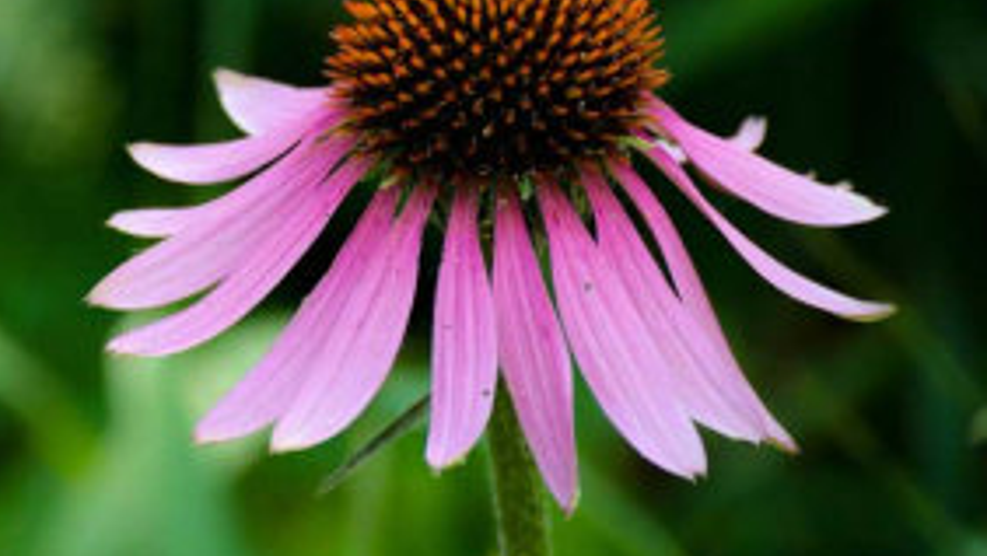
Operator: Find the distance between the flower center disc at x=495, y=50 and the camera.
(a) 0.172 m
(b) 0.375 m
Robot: b
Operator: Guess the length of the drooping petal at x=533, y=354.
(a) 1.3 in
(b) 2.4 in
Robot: a
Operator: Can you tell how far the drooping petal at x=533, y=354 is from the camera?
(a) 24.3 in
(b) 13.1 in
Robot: b
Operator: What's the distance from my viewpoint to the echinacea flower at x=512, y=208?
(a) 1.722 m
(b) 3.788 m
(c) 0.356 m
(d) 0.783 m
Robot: c
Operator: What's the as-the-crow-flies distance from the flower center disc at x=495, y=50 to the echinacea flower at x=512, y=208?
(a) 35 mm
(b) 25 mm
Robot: b
